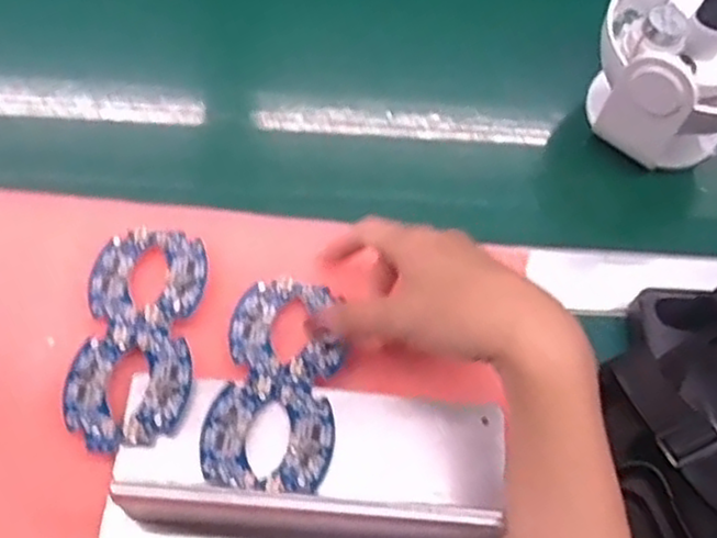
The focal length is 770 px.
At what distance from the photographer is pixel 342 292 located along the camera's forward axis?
1.476 feet

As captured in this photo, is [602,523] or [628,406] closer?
[602,523]

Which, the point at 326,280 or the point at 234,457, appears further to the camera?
the point at 326,280

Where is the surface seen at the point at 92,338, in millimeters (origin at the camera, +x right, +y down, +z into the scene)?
(-145, 38, 419)

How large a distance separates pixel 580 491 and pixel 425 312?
0.10 metres

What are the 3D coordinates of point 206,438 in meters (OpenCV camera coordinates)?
(-0.077, 0.087, 0.393)

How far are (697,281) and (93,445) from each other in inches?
14.49

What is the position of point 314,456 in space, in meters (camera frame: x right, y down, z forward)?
(-0.022, 0.095, 0.391)

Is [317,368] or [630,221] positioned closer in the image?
[317,368]

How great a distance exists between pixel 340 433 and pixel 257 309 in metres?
0.08

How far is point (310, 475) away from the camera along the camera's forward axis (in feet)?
1.26

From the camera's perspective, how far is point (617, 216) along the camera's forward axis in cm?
129.5

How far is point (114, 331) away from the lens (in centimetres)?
42.2

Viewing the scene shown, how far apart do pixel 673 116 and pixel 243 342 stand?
11.49 inches

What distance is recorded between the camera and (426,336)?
36.2cm

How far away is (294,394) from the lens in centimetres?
41.0

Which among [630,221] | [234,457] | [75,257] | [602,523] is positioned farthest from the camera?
[630,221]

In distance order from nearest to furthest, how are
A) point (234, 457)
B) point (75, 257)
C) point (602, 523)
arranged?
point (602, 523) → point (234, 457) → point (75, 257)

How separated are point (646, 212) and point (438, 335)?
3.346ft

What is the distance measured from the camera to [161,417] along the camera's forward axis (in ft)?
1.31

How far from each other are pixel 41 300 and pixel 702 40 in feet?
1.39

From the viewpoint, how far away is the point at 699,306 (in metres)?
0.44

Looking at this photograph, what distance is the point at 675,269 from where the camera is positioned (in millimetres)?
493
